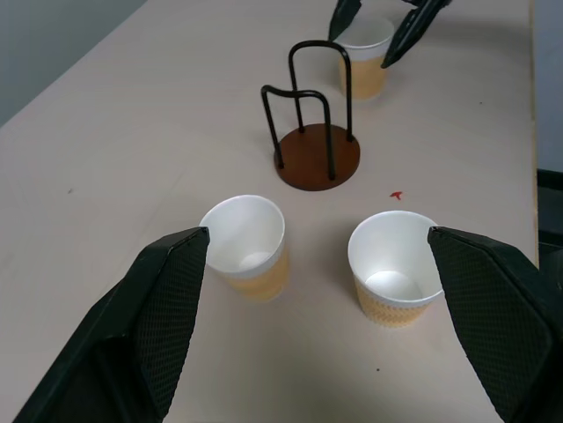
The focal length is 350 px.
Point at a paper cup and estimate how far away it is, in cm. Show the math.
Position in the image: (390, 253)
Edge pixels: (389, 212), (400, 325)
Size in the image = sqrt((400 - 389)**2 + (325 - 212)**2) = 114 px
Real size ~ 9.1 cm
Distance from the camera = focal length * real size / size in the image = 350 * 9.1 / 114 = 27.9 cm
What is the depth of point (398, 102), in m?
0.444
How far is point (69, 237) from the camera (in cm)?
42.2
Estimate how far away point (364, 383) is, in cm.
27.6
